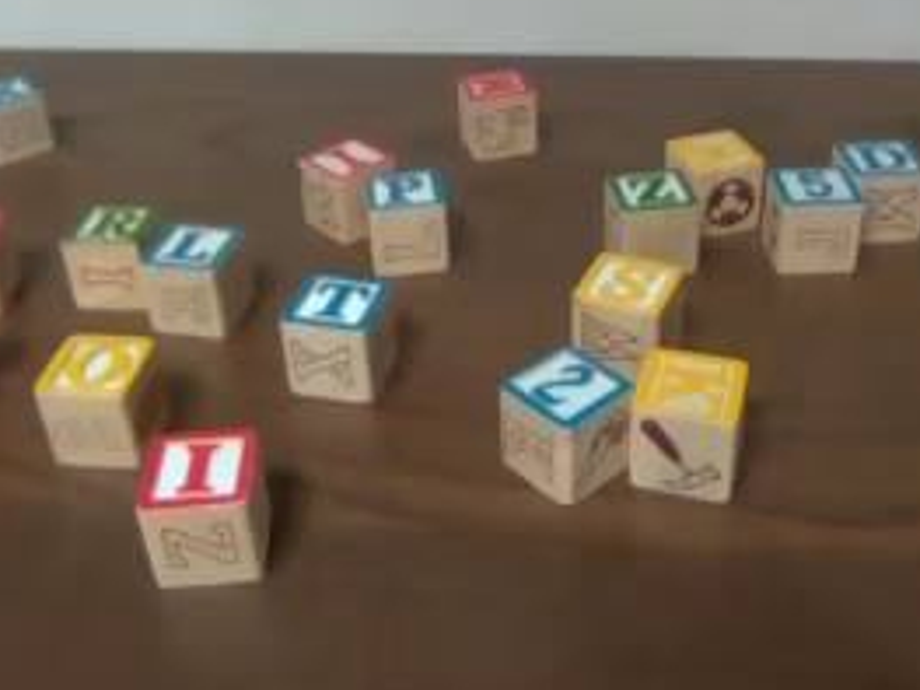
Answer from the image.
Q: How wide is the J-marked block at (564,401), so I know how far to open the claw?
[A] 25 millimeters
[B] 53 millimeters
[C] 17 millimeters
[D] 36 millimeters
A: D
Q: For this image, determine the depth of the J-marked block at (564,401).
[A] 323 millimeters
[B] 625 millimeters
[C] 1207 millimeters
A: A
